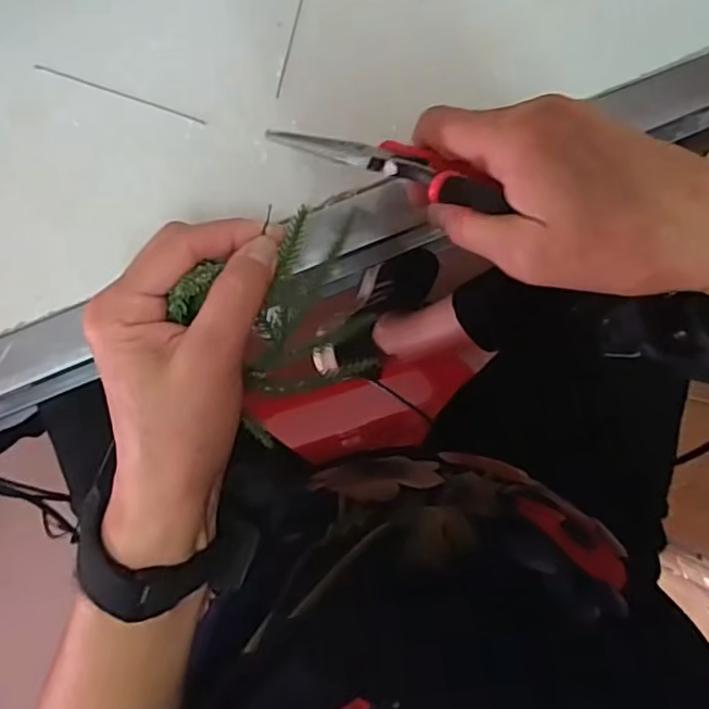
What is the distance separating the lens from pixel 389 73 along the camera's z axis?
332 mm

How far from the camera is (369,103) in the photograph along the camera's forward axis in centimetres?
33.1

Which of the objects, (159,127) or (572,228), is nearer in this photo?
(572,228)

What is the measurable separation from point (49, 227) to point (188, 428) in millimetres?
166

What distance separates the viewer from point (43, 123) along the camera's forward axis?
328 mm

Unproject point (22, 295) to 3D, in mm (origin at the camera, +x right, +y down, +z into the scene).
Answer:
(-180, -33, 333)

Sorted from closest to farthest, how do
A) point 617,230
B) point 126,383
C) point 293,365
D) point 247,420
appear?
point 617,230
point 126,383
point 247,420
point 293,365

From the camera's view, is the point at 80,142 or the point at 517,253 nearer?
the point at 517,253

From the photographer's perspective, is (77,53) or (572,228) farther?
(77,53)

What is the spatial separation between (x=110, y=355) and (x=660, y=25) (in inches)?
13.93

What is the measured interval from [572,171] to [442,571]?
0.22 metres

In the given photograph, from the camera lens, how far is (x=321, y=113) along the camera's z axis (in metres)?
0.33

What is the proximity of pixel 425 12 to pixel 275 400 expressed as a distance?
0.62m

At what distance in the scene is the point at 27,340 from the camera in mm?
336

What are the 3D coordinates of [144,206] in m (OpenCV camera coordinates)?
(-0.116, -0.082, 0.334)

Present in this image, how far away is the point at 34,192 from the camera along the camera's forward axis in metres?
0.33

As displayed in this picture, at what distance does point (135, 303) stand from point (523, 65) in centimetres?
25.0

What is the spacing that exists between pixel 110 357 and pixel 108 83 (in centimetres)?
17.8

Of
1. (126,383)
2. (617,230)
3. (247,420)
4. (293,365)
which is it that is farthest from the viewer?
(293,365)

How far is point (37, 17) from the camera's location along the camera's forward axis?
32.0 centimetres

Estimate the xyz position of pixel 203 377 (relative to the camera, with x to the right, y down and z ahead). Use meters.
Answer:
(-0.058, 0.007, 0.246)

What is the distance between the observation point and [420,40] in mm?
333

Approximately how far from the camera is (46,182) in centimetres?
33.2
